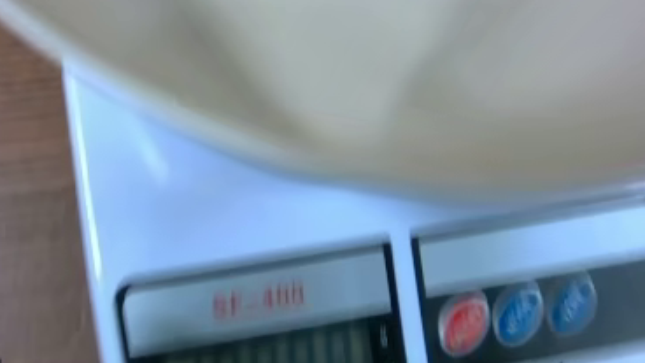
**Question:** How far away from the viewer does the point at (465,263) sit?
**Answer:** 14.4 cm.

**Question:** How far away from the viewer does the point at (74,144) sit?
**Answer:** 13.7 cm.

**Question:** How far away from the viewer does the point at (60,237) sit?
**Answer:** 15.3 cm.

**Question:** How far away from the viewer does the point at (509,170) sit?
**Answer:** 6.8 cm.

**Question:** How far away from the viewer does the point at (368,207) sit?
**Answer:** 14.1 cm.

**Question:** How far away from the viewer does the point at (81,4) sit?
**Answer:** 9.4 cm.

